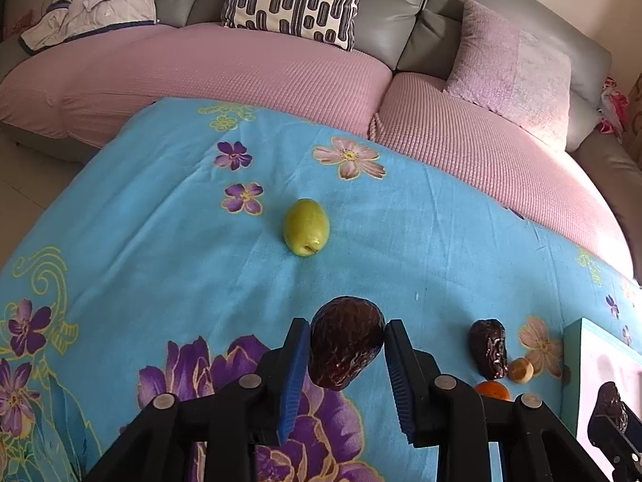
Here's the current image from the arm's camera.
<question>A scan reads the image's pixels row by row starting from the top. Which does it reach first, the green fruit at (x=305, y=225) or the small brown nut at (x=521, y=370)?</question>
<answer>The green fruit.</answer>
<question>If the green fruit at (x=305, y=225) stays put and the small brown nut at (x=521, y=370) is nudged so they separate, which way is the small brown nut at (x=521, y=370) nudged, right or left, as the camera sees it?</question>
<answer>Right.</answer>
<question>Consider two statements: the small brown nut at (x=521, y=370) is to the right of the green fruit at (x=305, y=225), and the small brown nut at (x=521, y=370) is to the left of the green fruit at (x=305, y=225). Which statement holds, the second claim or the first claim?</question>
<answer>The first claim.</answer>
